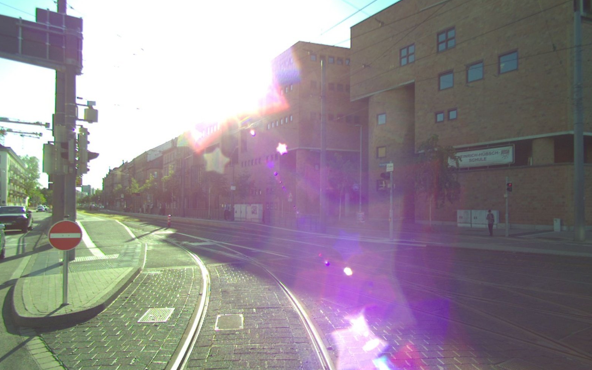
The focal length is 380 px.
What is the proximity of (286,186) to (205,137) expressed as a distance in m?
37.3

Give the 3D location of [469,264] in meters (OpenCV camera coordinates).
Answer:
(4.49, 2.00, 9.81)

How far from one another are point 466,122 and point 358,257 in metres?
25.1

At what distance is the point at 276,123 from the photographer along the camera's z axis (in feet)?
168

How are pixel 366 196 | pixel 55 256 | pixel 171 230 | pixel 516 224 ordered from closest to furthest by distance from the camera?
pixel 55 256 < pixel 171 230 < pixel 516 224 < pixel 366 196

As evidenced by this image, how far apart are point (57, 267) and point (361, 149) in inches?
1678

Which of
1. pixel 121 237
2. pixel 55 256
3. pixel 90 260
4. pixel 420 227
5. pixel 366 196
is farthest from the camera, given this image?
pixel 366 196

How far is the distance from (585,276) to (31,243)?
62.4ft

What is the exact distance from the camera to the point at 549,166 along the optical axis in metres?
26.5

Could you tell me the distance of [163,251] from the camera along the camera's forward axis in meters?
11.7

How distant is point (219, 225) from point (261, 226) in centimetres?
343

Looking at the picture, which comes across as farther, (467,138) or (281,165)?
(281,165)

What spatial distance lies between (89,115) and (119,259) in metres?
4.23

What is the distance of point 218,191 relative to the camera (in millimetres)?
59726

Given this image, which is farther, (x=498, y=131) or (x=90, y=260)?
(x=498, y=131)

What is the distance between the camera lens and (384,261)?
10.2m

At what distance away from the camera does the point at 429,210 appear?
111 ft

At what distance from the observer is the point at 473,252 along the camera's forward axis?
12.4 meters

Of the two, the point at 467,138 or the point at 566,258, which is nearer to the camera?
the point at 566,258

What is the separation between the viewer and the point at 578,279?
779cm

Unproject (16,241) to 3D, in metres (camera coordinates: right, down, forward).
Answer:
(-12.57, 2.49, 16.60)

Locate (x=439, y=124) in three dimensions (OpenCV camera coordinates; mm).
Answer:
(12574, -5160, 33490)

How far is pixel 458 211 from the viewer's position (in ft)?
102
